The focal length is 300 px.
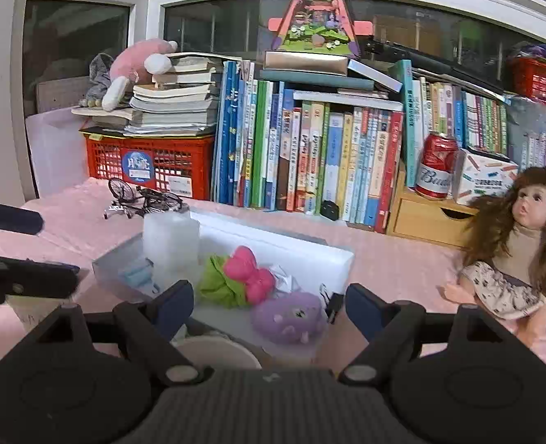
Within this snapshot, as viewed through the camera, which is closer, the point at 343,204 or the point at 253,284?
the point at 253,284

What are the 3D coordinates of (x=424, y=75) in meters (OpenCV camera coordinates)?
(0.291, -0.277, 0.485)

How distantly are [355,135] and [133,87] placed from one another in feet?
1.549

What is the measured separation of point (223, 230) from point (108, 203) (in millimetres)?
292

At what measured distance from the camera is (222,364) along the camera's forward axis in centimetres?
20.1

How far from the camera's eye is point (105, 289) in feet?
1.181

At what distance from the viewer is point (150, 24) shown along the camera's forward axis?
74.6cm

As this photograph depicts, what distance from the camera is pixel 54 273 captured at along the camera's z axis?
5.13 inches

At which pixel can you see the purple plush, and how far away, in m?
[288, 321], 0.299 m

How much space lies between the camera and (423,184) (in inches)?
19.67

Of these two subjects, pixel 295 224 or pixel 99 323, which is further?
pixel 295 224

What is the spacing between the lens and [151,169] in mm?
651

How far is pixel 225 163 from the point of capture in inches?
24.14

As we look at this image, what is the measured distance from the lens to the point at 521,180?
1.152ft

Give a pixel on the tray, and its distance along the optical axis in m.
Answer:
(301,249), 0.473 m

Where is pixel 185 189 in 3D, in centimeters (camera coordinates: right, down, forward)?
(-18.7, -6.9, 63.7)

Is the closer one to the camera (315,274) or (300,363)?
(300,363)

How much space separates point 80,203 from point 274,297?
0.516m

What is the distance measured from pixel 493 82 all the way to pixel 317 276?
52.9cm
